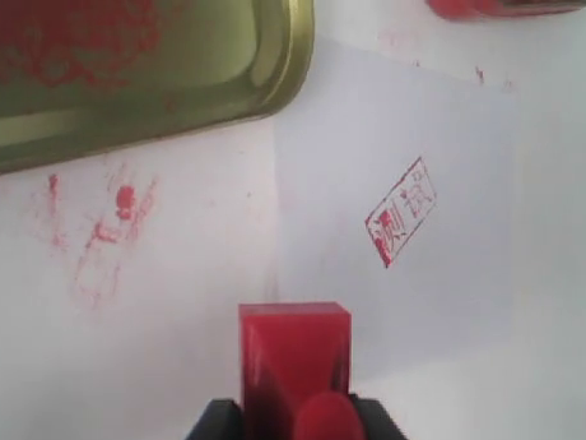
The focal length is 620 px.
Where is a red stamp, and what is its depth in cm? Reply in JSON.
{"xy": [409, 203], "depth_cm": 21.9}
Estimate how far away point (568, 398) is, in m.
0.312
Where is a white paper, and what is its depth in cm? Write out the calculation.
Location: (370, 115)
Endpoints: (389, 368), (397, 64)
Size in pixels = √((397 - 389)² + (368 - 64)²) = 304 px
True size ≈ 10.3 cm
Distance from the camera = focal length · true size / size in pixels = 620 · 10.3 / 304 = 21.0 cm
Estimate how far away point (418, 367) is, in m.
0.223
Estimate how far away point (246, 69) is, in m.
0.165
